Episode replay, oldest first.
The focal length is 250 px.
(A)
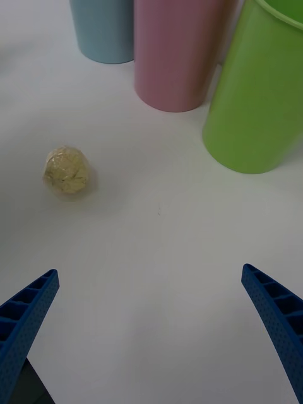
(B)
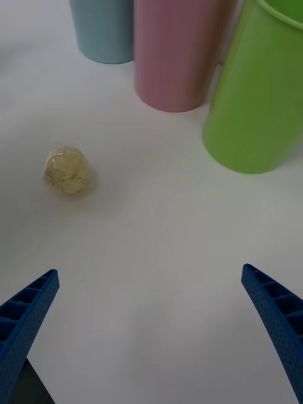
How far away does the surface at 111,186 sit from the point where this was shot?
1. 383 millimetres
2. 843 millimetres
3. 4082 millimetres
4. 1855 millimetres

1

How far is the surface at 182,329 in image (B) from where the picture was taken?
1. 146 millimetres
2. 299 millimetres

2

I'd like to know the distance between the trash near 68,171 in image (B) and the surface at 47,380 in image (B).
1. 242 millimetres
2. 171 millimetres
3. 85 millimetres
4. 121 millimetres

1

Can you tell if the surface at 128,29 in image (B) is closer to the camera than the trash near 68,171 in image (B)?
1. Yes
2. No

2

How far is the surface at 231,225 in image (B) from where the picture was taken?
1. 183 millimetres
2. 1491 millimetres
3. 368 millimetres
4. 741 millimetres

3

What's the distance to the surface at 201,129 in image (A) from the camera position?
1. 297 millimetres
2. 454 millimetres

2

